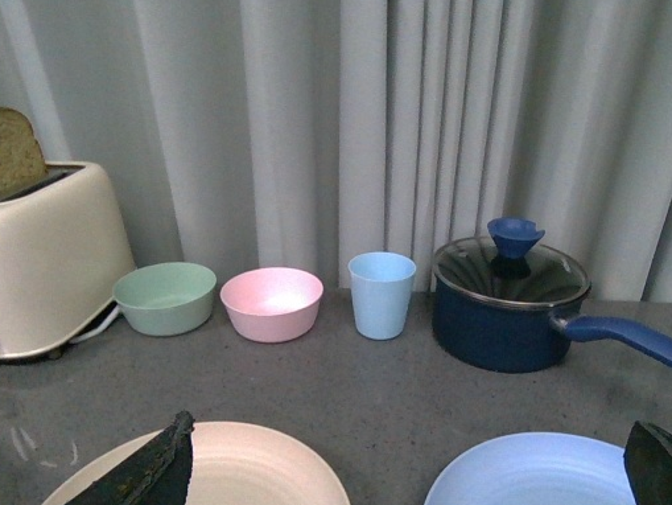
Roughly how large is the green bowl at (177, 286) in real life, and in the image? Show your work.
Real size ≈ 10.8 cm
Edges: (114, 298), (214, 298)
Apparent size = 214 − 114 = 100 px
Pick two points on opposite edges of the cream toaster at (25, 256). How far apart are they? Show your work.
Real size ≈ 15.4 cm
Edges: (9, 199), (52, 349)
Apparent size = √((52 − 9)² + (349 − 199)²) = 156 px
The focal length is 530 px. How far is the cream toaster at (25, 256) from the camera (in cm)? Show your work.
Depth = focal length × real size / apparent size = 530 × 15.4 / 156 = 52.3 cm
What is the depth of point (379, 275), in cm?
62.5
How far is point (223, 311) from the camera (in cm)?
64.5
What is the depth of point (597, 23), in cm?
52.8
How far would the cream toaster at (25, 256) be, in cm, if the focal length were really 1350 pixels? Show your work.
Depth = focal length × real size / apparent size = 1350 × 15.4 / 156 = 133.3 cm
